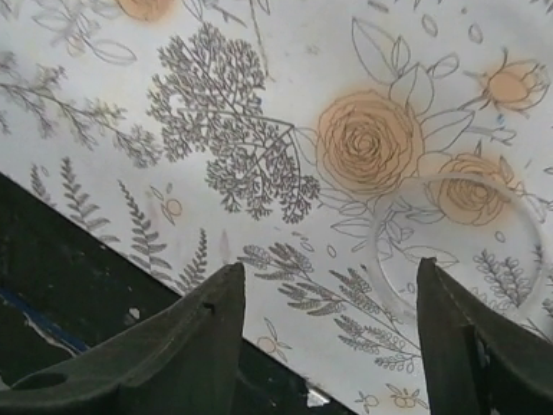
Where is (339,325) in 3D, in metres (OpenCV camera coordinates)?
(0.027, 0.049, 0.236)

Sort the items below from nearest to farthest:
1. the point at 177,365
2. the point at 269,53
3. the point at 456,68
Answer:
the point at 177,365, the point at 456,68, the point at 269,53

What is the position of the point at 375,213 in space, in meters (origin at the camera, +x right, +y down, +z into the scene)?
(0.038, 0.002, 0.214)

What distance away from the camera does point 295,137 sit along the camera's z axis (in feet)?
0.71

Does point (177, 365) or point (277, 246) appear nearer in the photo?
point (177, 365)

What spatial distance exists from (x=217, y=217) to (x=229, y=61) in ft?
0.21

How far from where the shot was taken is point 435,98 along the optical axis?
191 millimetres

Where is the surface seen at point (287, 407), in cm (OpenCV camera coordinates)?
(0.6, 9.3, 26.4)

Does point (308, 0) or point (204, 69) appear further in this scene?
point (204, 69)

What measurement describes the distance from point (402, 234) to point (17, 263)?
0.656ft

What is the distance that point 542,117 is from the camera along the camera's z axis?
0.588ft

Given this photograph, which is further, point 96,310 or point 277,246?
point 96,310

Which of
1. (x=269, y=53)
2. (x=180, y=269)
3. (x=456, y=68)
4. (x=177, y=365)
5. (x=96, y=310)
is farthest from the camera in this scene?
(x=96, y=310)

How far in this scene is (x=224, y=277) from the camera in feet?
0.43

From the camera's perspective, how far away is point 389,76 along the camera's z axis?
195 millimetres

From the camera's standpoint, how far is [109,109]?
9.68 inches

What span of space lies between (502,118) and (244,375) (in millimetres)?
164

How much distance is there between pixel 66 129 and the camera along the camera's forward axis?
0.26m

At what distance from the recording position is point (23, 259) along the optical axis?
11.71 inches

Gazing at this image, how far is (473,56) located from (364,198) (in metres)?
0.07

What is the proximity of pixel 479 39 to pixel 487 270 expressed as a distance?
8.3 cm

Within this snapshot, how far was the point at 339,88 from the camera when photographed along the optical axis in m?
0.20

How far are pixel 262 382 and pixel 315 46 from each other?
15.4 cm
